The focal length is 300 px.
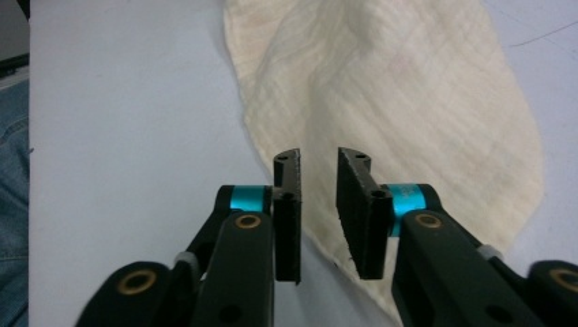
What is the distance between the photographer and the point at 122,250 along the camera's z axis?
132 mm

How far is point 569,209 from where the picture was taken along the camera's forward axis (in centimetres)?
12.4

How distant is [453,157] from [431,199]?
0.080 meters

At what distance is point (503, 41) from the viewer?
17.8 centimetres

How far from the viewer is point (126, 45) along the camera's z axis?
0.208 metres

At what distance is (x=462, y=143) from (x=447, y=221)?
3.76 inches

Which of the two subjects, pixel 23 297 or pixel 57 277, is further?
pixel 23 297

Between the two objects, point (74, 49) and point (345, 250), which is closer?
point (345, 250)

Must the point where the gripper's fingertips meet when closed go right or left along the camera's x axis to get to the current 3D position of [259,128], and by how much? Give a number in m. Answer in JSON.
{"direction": "left", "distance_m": 0.024}

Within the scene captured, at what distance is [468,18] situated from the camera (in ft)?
0.621

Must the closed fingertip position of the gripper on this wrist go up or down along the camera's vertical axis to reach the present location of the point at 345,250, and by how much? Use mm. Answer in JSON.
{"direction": "down", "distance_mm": 30}

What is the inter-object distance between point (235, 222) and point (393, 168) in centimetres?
9.0

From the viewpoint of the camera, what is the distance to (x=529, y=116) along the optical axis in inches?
5.87

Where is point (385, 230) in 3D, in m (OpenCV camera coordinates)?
(0.024, 0.017, 0.072)

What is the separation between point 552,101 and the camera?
0.500 ft

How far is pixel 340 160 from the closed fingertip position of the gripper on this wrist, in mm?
18

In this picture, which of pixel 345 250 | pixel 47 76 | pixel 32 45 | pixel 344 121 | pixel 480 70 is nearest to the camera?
pixel 345 250

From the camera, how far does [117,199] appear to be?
0.478 feet

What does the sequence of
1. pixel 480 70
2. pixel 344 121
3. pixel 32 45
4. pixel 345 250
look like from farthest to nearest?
pixel 32 45
pixel 480 70
pixel 344 121
pixel 345 250

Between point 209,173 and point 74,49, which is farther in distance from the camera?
point 74,49

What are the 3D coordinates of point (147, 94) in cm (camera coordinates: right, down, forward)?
(-8.6, -4.2, 18.1)

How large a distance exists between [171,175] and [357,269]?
107 millimetres

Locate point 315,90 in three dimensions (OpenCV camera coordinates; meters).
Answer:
(0.015, -0.041, 0.166)

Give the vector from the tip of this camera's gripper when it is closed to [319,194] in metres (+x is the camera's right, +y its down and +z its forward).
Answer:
(0.004, 0.006, 0.012)

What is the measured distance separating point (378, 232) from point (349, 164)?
0.91 inches

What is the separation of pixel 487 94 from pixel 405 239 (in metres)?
0.135

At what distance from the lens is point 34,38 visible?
224mm
